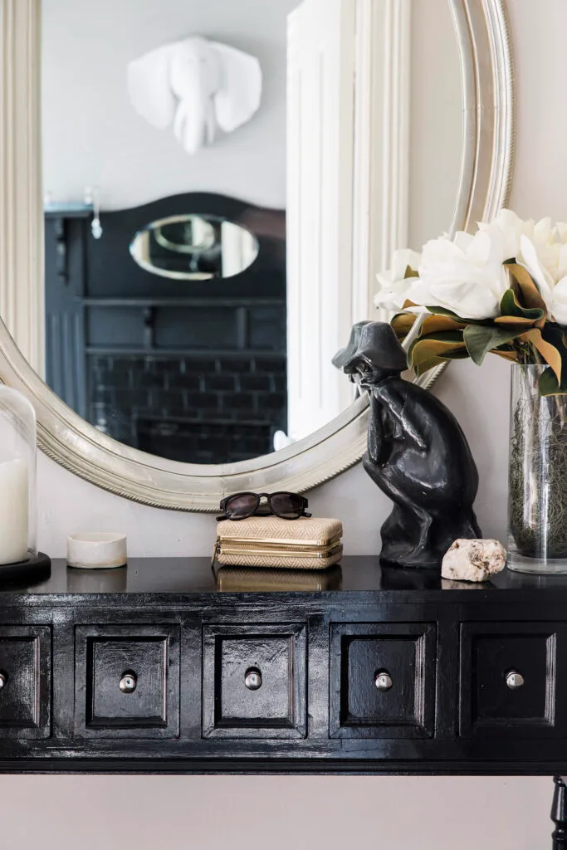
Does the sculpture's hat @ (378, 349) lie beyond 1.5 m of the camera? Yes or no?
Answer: yes
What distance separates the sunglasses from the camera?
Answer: 2.07 m
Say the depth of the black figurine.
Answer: 2.07 m
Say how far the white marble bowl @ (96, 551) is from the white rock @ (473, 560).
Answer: 0.58 m
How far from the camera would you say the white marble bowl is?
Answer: 2.06 m
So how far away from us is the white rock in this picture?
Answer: 1.95 m
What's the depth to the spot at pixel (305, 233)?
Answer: 2.20 m
